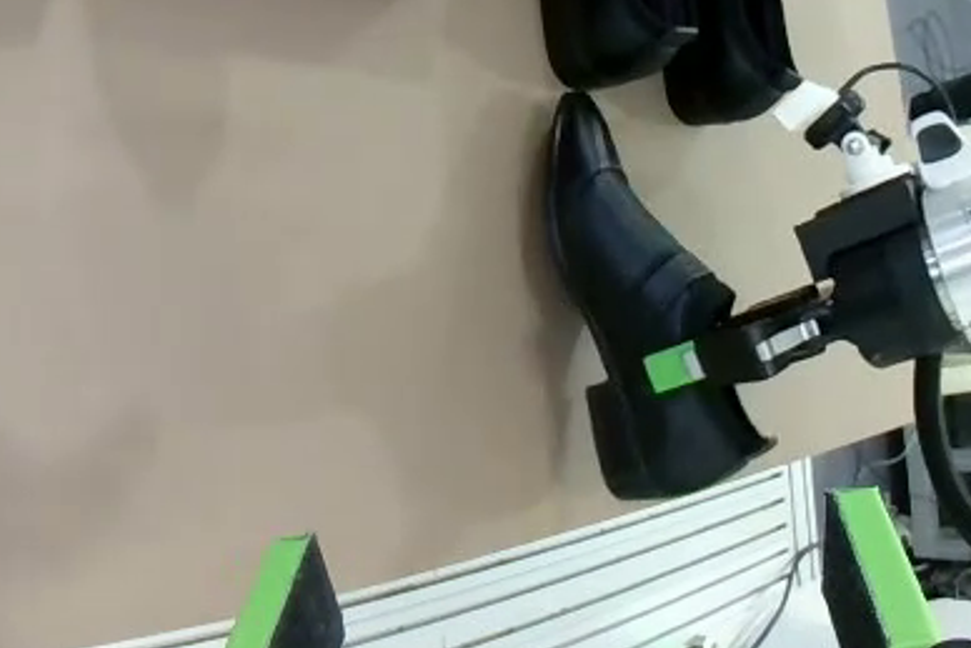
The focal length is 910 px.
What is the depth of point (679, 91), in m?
0.707
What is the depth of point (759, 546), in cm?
95.5
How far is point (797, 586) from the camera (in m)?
0.991
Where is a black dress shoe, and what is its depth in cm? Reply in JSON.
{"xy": [646, 296], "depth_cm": 53.9}
